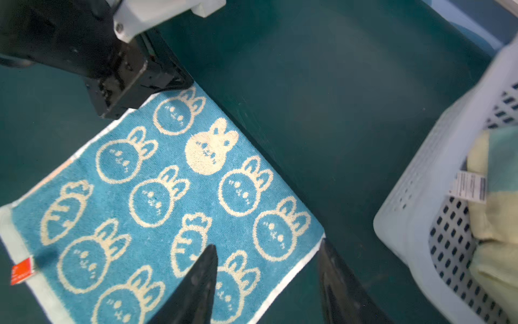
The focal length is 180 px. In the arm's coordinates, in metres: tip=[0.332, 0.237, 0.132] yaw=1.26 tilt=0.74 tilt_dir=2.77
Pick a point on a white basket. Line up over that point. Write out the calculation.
White basket: pixel (412, 217)
Going straight down, the gripper lands at: (252, 227)
Error right in the image ≈ 0.102 m
Error up in the image ≈ 0.015 m
Image right, in the arm's axes = (cos(yaw), sin(yaw)) = (cos(1.26), sin(1.26)) = (0.306, 0.952)
Image up, in the arm's axes = (-sin(yaw), cos(yaw)) = (-0.952, 0.306)
Move = error right × image right + error up × image up = 0.102 × (0.306, 0.952) + 0.015 × (-0.952, 0.306) = (0.017, 0.102) m
New position = tip + move = (0.332, 0.237) + (0.017, 0.102) = (0.349, 0.339) m
Distance to move = √(0.017² + 0.102²) = 0.103 m
Lined up before moving (within 0.02 m)? 0.103 ≥ 0.02, so no
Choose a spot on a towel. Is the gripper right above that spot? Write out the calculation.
Towel: pixel (170, 186)
Going straight down, the gripper lands at: (252, 227)
Error right in the image ≈ -0.097 m
Error up in the image ≈ 0.042 m
Image right, in the arm's axes = (cos(yaw), sin(yaw)) = (cos(1.26), sin(1.26)) = (0.306, 0.952)
Image up, in the arm's axes = (-sin(yaw), cos(yaw)) = (-0.952, 0.306)
Move = error right × image right + error up × image up = -0.097 × (0.306, 0.952) + 0.042 × (-0.952, 0.306) = (-0.070, -0.079) m
New position = tip + move = (0.332, 0.237) + (-0.070, -0.079) = (0.262, 0.158) m
Distance to move = √((-0.070)² + (-0.079)²) = 0.106 m
Lined up (within 0.02 m)? 0.106 ≥ 0.02, so no
